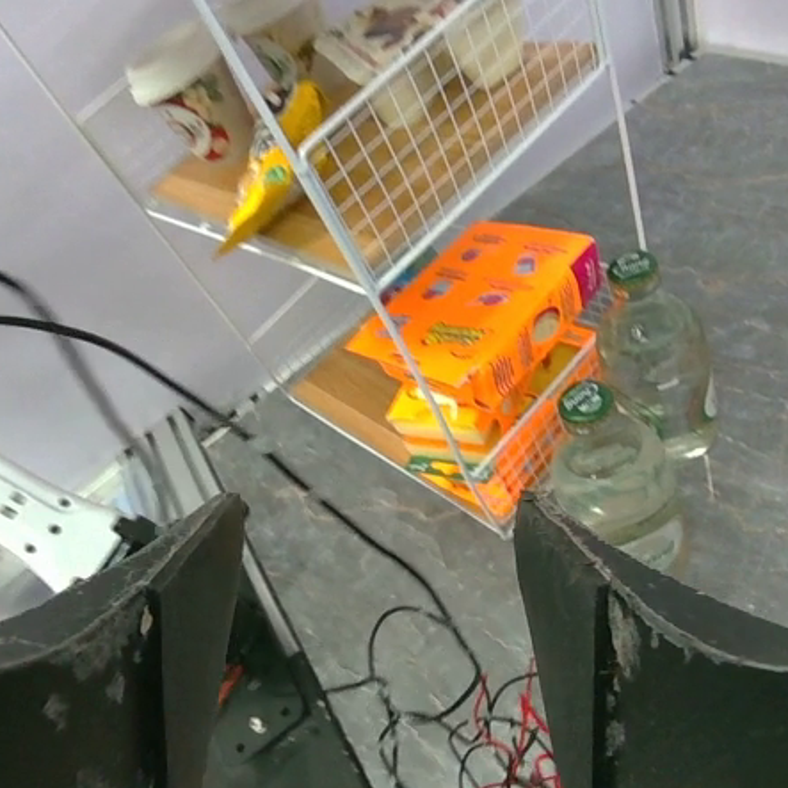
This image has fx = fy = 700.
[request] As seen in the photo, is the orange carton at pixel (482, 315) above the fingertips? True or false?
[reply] True.
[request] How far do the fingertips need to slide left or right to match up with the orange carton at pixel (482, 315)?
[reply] 0.066 m right, roughly.
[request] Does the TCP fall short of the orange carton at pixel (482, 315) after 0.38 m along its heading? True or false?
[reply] False
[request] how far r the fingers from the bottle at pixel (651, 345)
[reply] Approximately 0.301 m.
